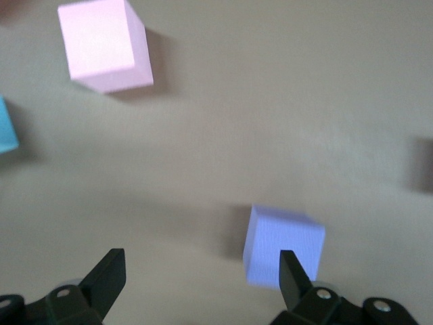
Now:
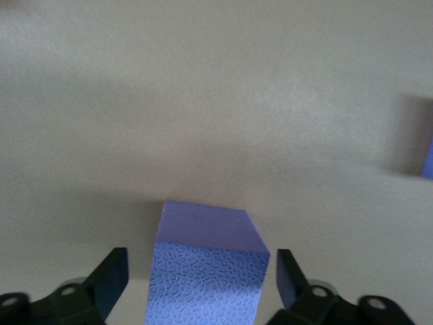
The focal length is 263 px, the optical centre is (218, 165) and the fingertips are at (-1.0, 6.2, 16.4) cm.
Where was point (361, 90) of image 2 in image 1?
[381, 134]
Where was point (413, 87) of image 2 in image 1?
[419, 131]
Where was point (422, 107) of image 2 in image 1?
[428, 145]
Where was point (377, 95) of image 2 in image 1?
[393, 137]
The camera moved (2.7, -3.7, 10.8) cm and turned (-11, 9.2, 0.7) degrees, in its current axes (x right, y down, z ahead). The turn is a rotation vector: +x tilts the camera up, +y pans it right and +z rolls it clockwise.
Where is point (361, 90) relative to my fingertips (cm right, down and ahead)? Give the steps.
Match in image 1: (381, 134)
Lens distortion: small
Corrected for the turn = (381, 134) rotated by (11, -9.2, -0.7) degrees = (332, 84)
Disparity in x = 332 - 361 = -29 px
Pixels from centre = 332 - 218 = 114 px
Depth = (focal length * move right - pixels from centre * move ahead) / disparity = (263 * 2.7 - 114 * 10.8) / (-29) = (710.1 - 1231.2) / (-29) = -521.1 / (-29) = 18.0 cm
Right of the camera = (x - centre x) * depth / focal length = (361 - 218) * 18.0 / 263 = 9.8 cm
Down from the camera = (y - centre y) * depth / focal length = (90 - 165) * 18.0 / 263 = -5.1 cm
Offset = (right, down, depth) - fingertips = (9.8, -5.1, 18.0) - (-1.0, 6.2, 16.4) = (10.8, -11.3, 1.6) cm
Between the fingers? no
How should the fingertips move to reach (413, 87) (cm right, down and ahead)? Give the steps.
Match in image 1: (419, 131)
Lens distortion: small
Corrected for the turn = (419, 131) rotated by (11, -9.2, -0.7) degrees = (365, 82)
Disparity in x = 365 - 413 = -48 px
Pixels from centre = 365 - 218 = 147 px
Depth = (focal length * move right - pixels from centre * move ahead) / disparity = (263 * 2.7 - 147 * 10.8) / (-48) = (710.1 - 1587.6) / (-48) = -877.5 / (-48) = 18.3 cm
Right of the camera: about 13.7 cm
Down from the camera: about -5.5 cm
Offset = (right, down, depth) - fingertips = (13.7, -5.5, 18.3) - (-1.0, 6.2, 16.4) = (14.7, -11.7, 1.9) cm
Between the fingers? no
